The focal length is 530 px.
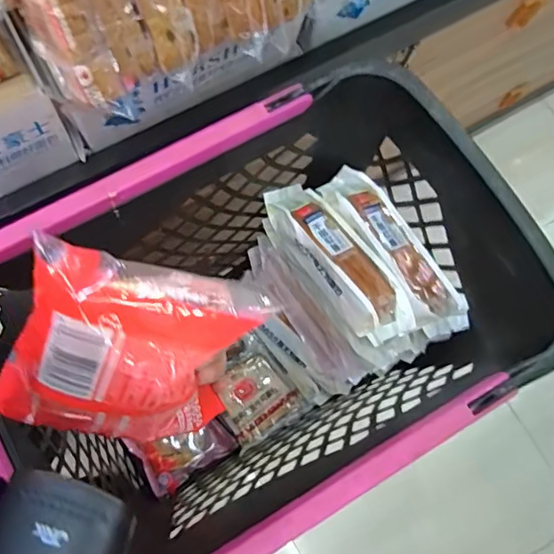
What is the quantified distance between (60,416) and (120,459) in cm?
57.7

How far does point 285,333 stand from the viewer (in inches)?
33.31

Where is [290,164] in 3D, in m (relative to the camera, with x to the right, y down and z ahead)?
(0.013, -0.145, 0.693)

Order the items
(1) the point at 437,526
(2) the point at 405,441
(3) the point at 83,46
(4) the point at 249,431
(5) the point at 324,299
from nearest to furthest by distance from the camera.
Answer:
1. (3) the point at 83,46
2. (2) the point at 405,441
3. (5) the point at 324,299
4. (4) the point at 249,431
5. (1) the point at 437,526

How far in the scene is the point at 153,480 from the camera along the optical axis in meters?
0.811

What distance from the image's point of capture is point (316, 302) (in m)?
0.734

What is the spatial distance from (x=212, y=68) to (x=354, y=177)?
256mm

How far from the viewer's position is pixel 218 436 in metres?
0.870

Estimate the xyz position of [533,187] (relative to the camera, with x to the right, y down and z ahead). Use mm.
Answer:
(701, -249, 1566)

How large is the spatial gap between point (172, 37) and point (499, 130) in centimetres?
137.9

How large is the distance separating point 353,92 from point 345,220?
16.2 cm

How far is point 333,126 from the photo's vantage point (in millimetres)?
658

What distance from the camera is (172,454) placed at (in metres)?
0.822

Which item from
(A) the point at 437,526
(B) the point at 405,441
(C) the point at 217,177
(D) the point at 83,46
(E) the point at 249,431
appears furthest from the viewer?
(A) the point at 437,526

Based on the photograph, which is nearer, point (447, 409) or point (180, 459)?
point (447, 409)

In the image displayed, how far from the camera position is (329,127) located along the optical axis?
0.659 metres

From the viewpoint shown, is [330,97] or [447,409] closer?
[447,409]

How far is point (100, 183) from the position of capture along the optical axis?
1.689 ft

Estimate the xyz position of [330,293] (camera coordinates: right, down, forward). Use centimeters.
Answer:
(6.4, 2.2, 68.3)

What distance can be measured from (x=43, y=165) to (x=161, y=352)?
0.395 metres

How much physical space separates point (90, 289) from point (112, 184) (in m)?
0.293

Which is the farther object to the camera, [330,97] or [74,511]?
[330,97]

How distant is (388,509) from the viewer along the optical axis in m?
1.310
